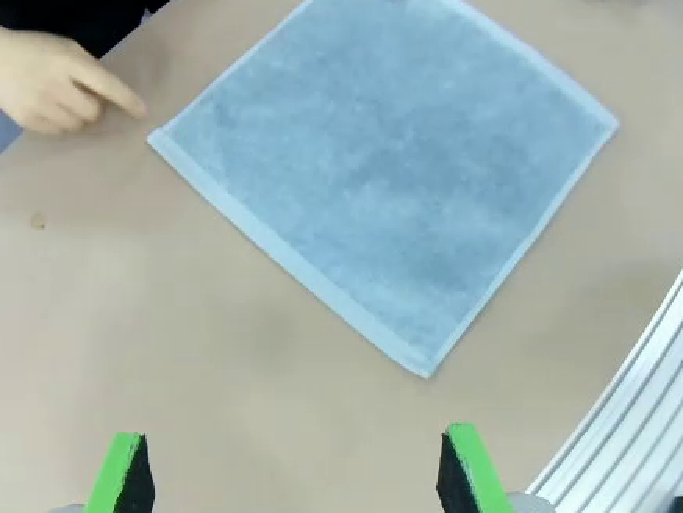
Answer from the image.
Estimate how far from the lens the spot at (288, 152) is. Measure in centimeters.
Answer: 51.8 cm
How far are the spot at (235, 480) and the spot at (61, 263) from each other? Measure in centimeters.
Answer: 25.6 cm
Quick check: how far is the spot at (253, 50) from the spot at (325, 149)? Measure in centimeters.
Answer: 13.9 cm
What's the distance to the spot at (253, 50) from the camera position? Measure in centimeters.
Answer: 55.4 cm
Which is nearest the camera out of the spot at (646, 2) and the spot at (235, 480)?
Answer: the spot at (235, 480)
